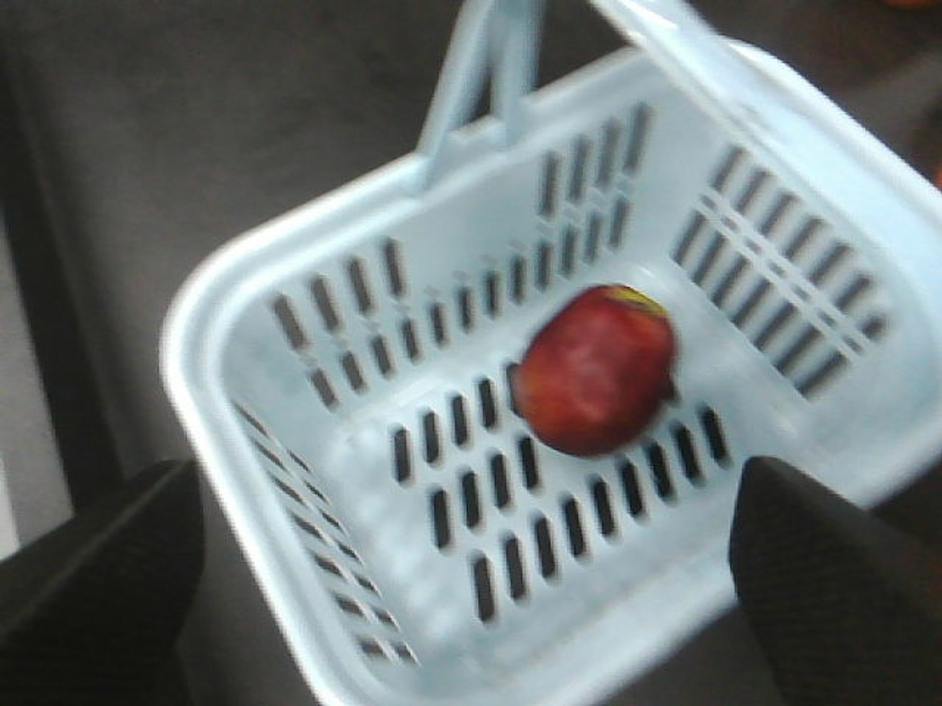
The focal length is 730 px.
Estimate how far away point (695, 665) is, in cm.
35.7
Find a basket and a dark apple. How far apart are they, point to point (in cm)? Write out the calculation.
Basket: pixel (443, 559), depth: about 36.3 cm
Dark apple: pixel (593, 374), depth: about 33.0 cm
Difference in the image plane: about 11.7 cm
Depth difference = 36.3 - 33.0 = 3.3 cm
Straight-line distance = sqrt(difference in the image plane^2 + depth difference^2) = sqrt(11.7^2 + 3.3^2) = 12.2 cm
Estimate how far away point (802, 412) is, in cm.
38.0
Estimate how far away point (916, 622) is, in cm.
7.7
